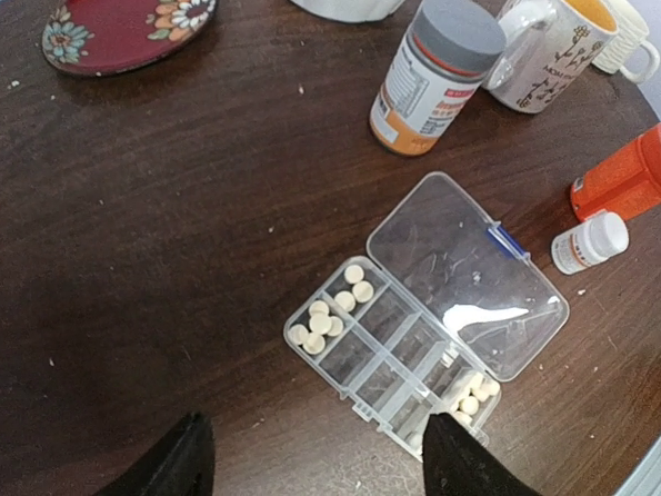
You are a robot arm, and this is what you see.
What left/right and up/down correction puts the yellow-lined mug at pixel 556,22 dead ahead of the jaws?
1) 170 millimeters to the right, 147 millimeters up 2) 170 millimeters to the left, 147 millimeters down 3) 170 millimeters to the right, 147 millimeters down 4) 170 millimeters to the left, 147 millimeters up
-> 1
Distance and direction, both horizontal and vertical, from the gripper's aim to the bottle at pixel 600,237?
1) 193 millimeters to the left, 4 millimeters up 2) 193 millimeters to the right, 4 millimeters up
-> 2
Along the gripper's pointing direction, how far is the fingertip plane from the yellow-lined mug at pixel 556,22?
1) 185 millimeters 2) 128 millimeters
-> 1
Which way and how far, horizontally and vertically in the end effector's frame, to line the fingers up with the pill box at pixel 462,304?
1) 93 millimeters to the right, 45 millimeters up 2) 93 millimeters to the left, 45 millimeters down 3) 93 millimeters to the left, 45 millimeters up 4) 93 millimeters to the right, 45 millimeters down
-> 4
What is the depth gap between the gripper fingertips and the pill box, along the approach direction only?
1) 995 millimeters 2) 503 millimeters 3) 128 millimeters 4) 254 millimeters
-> 3
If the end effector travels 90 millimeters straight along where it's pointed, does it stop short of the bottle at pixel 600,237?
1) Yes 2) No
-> 1
